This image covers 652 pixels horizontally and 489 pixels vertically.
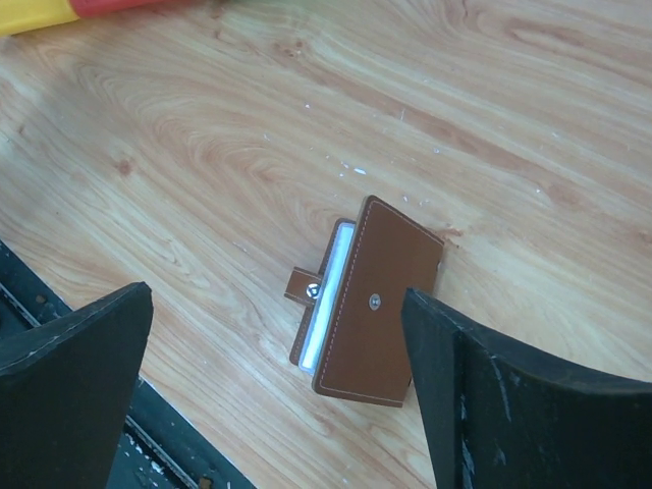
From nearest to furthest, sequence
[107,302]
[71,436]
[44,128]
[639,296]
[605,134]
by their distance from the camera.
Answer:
1. [71,436]
2. [107,302]
3. [639,296]
4. [605,134]
5. [44,128]

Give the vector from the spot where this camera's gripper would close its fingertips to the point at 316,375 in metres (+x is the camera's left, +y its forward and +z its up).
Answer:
(-0.013, 0.061, -0.045)

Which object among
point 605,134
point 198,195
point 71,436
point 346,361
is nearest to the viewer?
point 71,436

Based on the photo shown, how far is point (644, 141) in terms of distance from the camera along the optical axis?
0.936 feet

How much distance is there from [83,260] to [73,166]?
0.089m

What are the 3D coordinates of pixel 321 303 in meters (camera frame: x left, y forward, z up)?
(0.003, 0.278, -0.037)

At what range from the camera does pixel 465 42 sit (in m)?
0.326

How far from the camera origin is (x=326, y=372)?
0.690ft

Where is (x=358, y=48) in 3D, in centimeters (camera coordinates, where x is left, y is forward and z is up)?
(-2.4, 34.1, 15.3)

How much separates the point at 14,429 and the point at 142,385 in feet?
0.841

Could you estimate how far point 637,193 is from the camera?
27.8 cm

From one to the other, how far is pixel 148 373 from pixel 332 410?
0.135 meters

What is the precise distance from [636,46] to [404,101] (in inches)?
5.93

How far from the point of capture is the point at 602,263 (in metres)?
0.271

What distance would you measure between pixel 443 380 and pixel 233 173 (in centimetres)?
26.2

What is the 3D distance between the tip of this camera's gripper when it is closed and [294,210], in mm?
174

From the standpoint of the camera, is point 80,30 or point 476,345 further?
point 80,30

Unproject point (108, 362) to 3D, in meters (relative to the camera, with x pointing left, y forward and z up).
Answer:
(0.057, 0.109, -0.031)

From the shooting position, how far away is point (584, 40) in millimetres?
309

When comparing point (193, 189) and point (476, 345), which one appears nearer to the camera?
point (476, 345)

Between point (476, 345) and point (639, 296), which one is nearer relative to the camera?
point (476, 345)

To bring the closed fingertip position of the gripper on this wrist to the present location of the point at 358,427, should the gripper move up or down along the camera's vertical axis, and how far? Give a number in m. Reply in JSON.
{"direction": "down", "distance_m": 0.096}

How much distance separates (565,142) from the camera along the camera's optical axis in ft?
0.964

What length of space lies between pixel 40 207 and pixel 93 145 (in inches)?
2.82

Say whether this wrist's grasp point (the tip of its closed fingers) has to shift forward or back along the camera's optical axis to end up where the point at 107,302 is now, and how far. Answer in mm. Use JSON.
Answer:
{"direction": "back", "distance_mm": 32}

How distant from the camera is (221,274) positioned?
31.4cm

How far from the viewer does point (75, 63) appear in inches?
15.64
